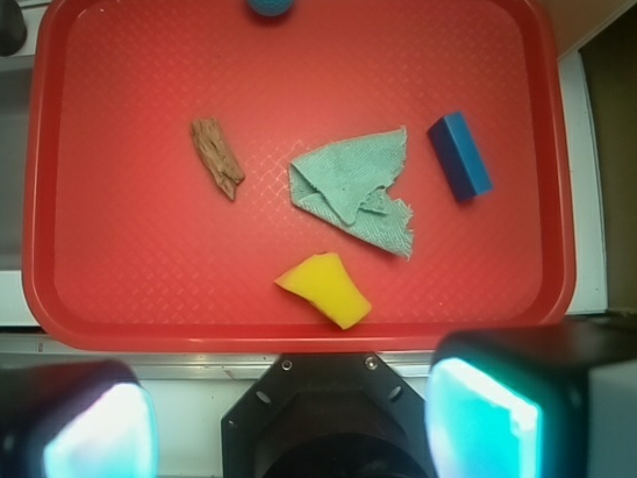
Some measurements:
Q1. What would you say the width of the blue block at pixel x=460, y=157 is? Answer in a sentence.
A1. Side to side, the width of the blue block at pixel x=460, y=157 is about 2.7 cm.

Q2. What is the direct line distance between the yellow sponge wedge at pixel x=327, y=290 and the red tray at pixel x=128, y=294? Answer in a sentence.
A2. Measured point to point, the yellow sponge wedge at pixel x=327, y=290 and the red tray at pixel x=128, y=294 are 14.8 cm apart.

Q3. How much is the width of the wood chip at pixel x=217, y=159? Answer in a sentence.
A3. The wood chip at pixel x=217, y=159 has a width of 2.2 cm.

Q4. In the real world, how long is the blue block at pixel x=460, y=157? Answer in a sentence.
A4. The length of the blue block at pixel x=460, y=157 is about 6.1 cm.

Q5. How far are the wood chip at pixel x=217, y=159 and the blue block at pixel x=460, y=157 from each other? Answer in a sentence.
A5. The vector from the wood chip at pixel x=217, y=159 to the blue block at pixel x=460, y=157 has a length of 17.5 cm.

